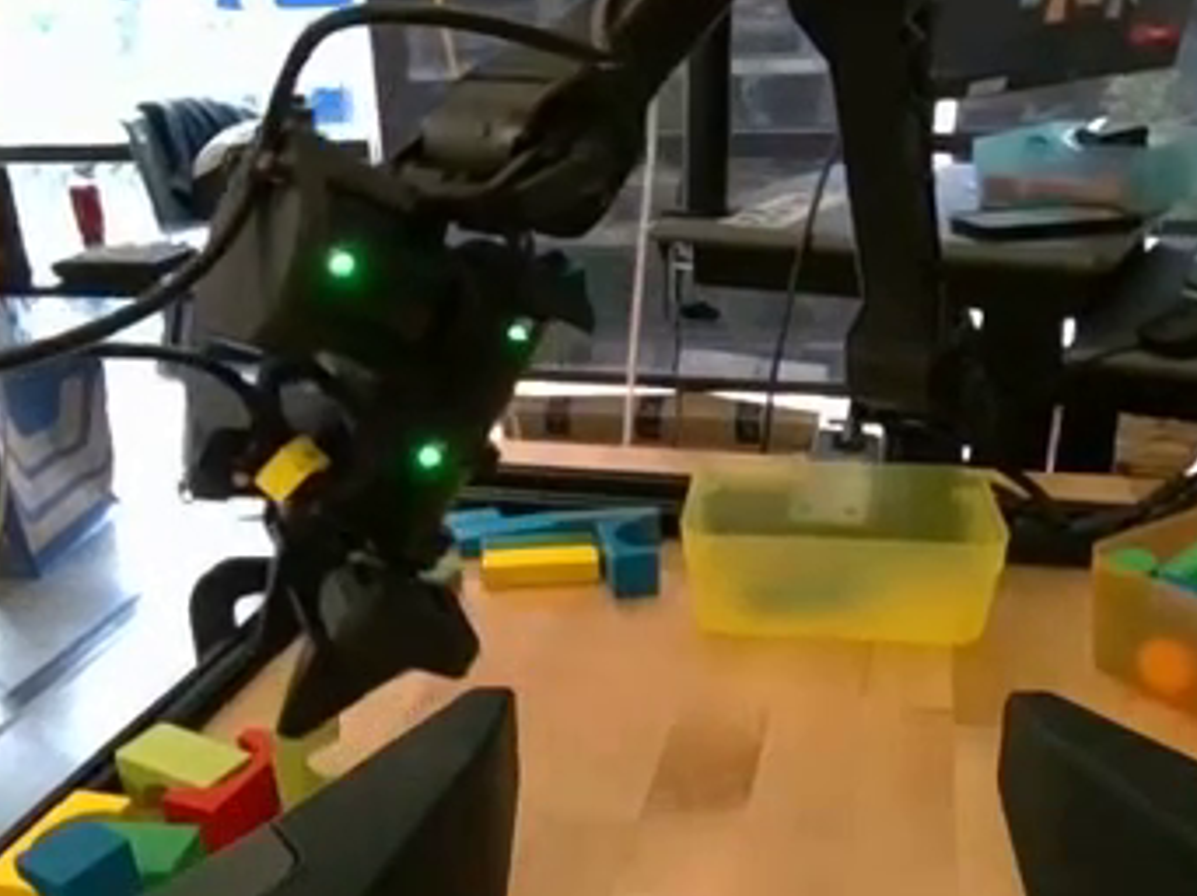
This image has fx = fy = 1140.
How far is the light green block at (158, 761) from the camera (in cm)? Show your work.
Physical span ≈ 4.9 cm
Edges: (121, 770), (227, 745)
Span in the image = √((227 − 121)² + (770 − 745)²) = 109 px
Distance = focal length × physical span ÷ span in the image = 1140 × 4.9 ÷ 109 = 51.2 cm
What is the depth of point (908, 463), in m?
0.749
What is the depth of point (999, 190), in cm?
112.3
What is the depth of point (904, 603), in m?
0.643
